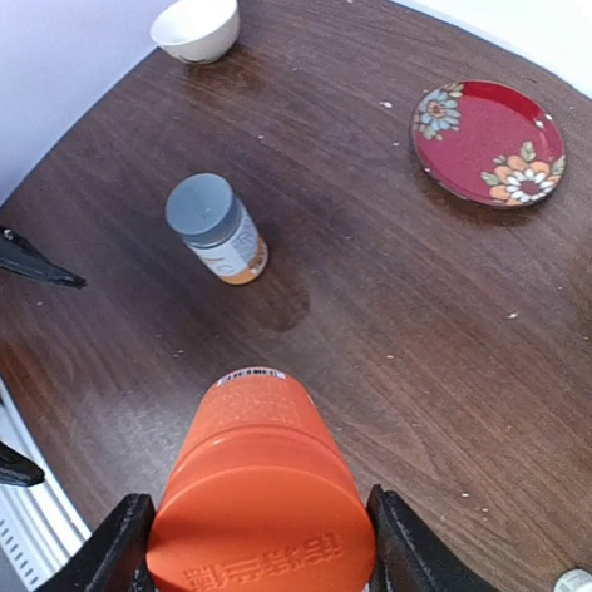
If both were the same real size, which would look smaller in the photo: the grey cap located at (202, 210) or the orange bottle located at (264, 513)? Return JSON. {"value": "the grey cap"}
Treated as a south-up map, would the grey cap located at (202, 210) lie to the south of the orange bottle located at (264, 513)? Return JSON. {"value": "yes"}
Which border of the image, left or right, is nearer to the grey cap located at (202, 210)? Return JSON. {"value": "left"}
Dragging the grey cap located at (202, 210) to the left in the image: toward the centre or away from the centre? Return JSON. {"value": "away from the centre"}
